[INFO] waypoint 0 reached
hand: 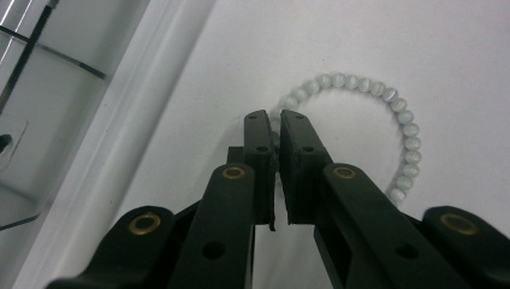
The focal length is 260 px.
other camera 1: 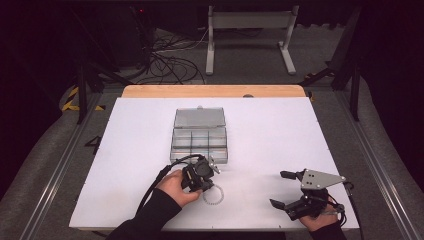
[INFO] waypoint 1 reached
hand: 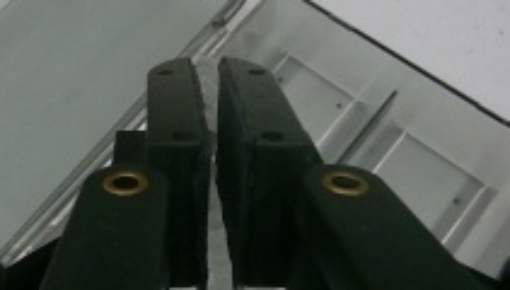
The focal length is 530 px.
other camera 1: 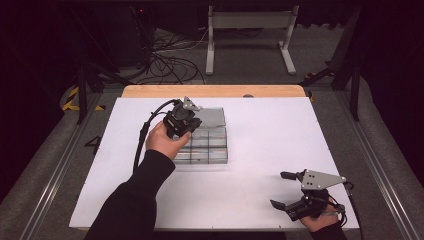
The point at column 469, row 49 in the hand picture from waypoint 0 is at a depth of 0.116 meters.
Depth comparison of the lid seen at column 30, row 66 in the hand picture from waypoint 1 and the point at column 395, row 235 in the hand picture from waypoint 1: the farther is the lid seen at column 30, row 66 in the hand picture from waypoint 1.
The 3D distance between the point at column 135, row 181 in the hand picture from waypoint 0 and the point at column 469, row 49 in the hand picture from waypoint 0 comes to 0.159 meters.
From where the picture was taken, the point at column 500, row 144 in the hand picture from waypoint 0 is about 0.114 meters away.
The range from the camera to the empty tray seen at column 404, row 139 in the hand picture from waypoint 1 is 0.238 meters.
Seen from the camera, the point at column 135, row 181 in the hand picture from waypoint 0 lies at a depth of 0.112 meters.
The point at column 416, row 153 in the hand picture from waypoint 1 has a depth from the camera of 0.237 meters.
